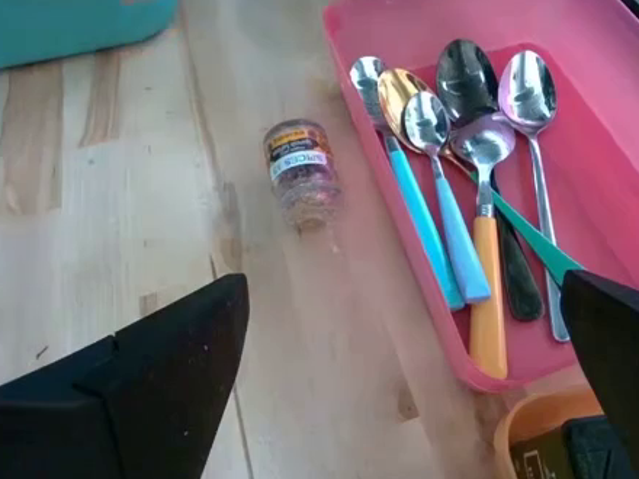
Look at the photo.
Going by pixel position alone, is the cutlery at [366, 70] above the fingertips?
yes
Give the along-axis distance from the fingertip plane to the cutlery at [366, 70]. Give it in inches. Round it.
approx. 10 inches
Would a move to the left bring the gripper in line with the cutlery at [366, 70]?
yes
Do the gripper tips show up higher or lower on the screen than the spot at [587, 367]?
higher
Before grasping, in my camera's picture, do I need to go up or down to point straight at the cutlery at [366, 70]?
up
